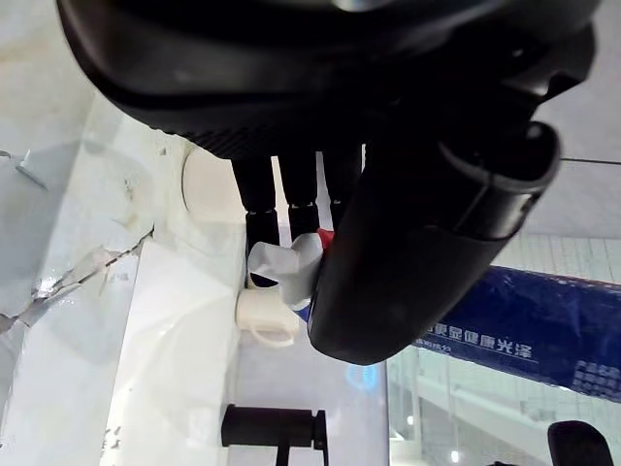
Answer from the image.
Looking through the camera, the spot at pixel (494, 301) is about 10.1 cm away.
The z-distance from the camera to the spot at pixel (101, 137) is 16.8 cm.
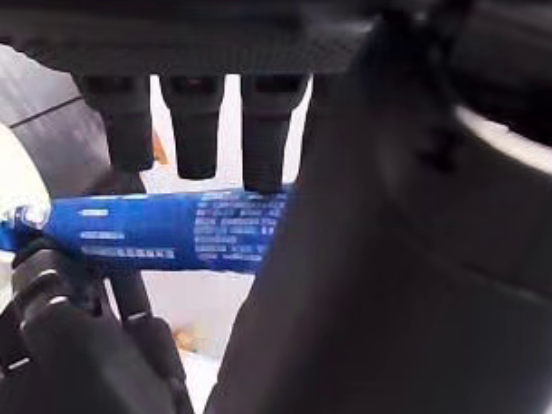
Looking through the camera, the spot at pixel (288, 250) is about 7.3 cm away.
The z-distance from the camera to the spot at pixel (140, 284) is 25.9 cm.
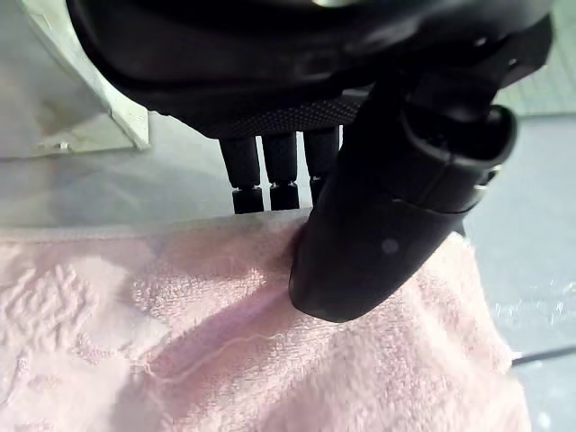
Looking through the camera, the spot at pixel (31, 153) is about 21.2 cm away.
The z-distance from the camera to the spot at pixel (73, 166) is 21.5 cm.
